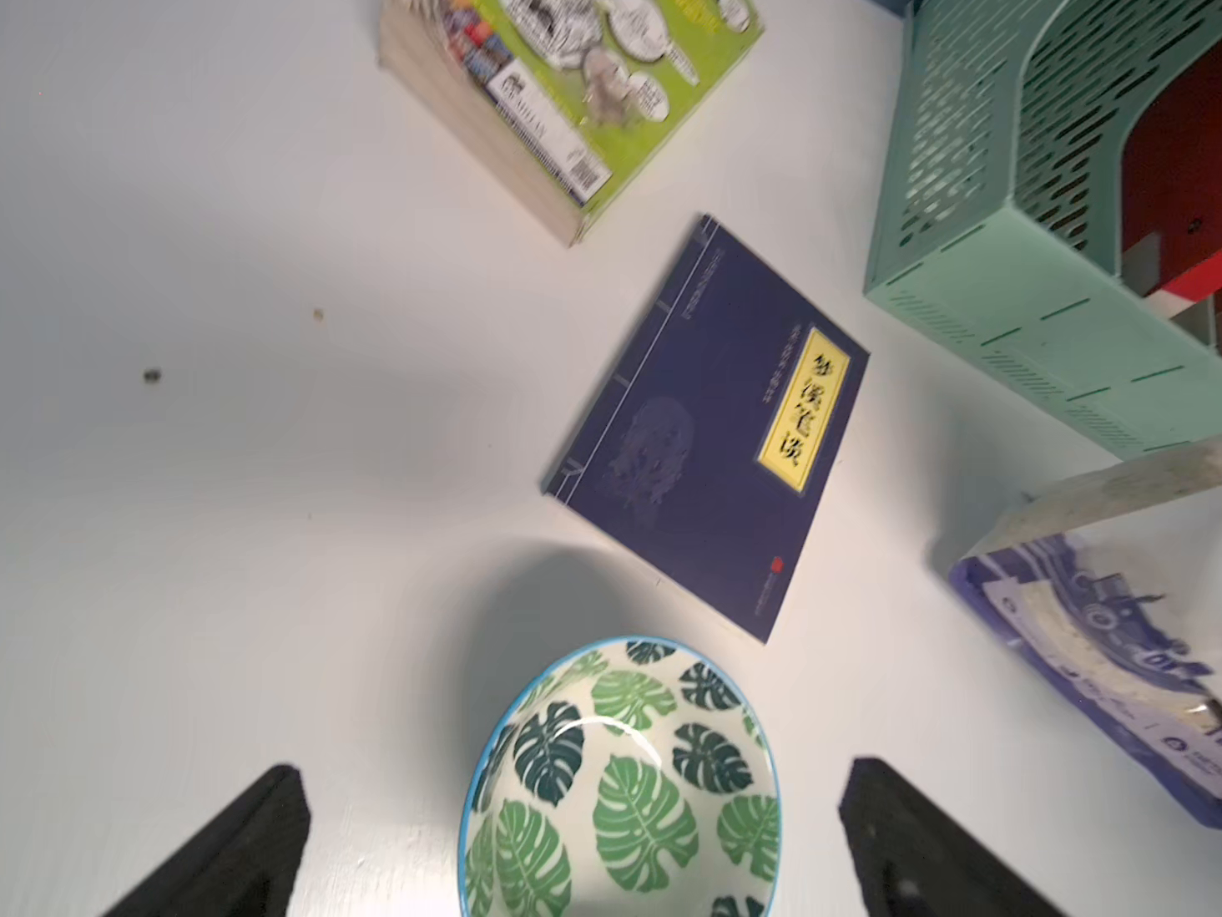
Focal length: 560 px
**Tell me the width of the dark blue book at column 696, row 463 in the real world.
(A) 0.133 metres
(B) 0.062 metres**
(A)

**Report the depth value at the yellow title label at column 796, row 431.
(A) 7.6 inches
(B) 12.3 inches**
(B)

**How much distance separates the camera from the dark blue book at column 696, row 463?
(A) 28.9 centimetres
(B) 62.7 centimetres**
(A)

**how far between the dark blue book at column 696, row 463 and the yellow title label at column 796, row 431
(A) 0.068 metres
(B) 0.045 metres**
(A)

